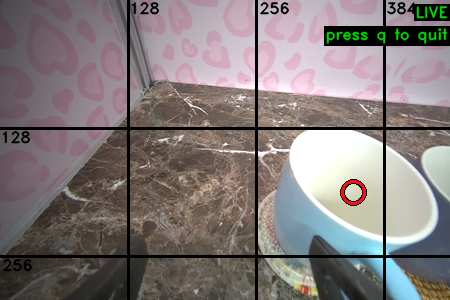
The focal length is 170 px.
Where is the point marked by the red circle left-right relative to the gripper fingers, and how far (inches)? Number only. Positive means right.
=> 4.4
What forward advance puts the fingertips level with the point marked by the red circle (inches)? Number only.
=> 2.1
